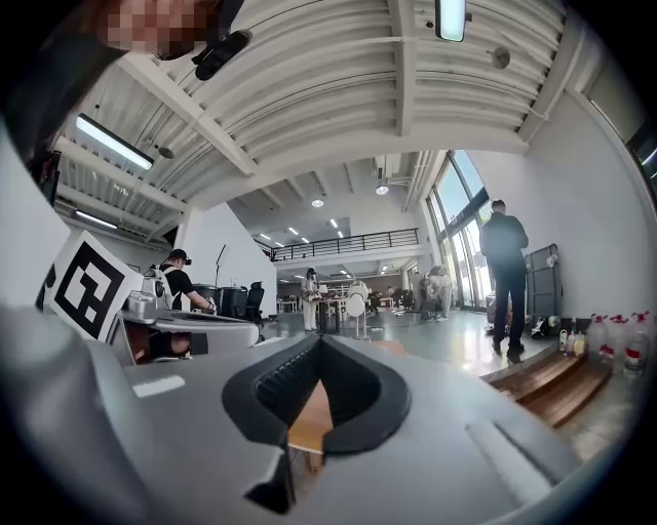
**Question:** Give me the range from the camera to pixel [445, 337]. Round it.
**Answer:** It's 214 cm away.

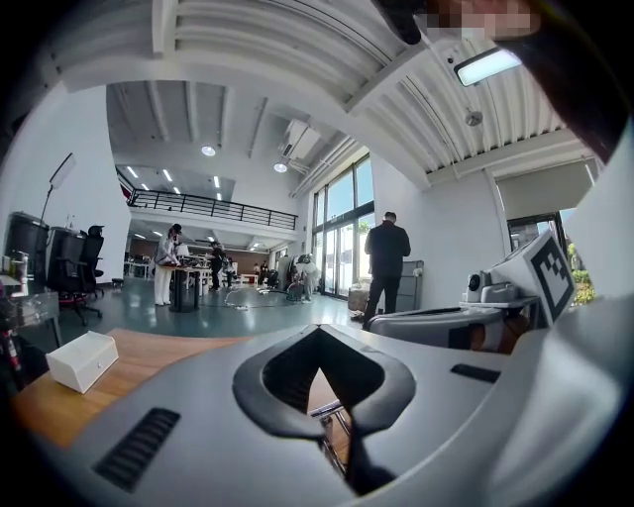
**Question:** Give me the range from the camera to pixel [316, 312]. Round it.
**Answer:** It's 317 cm away.

